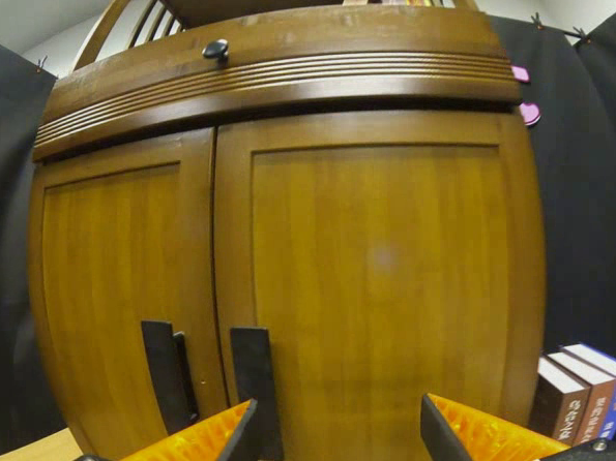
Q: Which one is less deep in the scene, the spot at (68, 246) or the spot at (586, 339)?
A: spot at (68, 246)
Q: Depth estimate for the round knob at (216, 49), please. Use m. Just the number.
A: 0.27
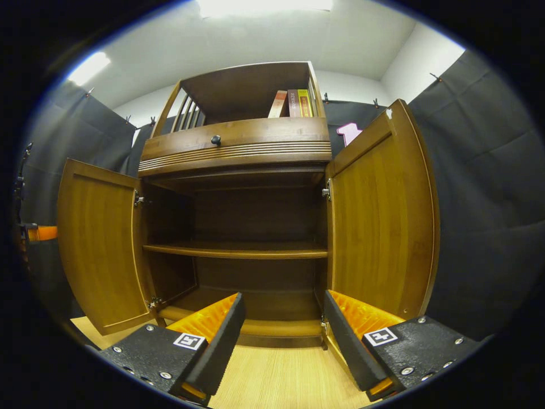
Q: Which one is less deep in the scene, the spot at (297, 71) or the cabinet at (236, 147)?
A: cabinet at (236, 147)
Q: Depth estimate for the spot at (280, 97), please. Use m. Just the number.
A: 0.63
